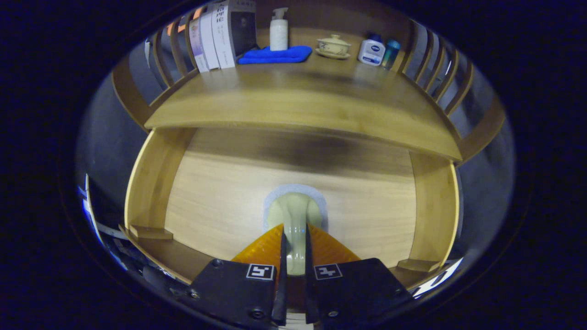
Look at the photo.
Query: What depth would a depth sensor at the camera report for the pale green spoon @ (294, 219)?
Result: 13.4 cm.
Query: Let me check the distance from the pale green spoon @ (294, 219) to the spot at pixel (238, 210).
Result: 11.7 cm.
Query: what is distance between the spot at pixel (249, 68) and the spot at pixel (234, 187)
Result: 24.8 cm.
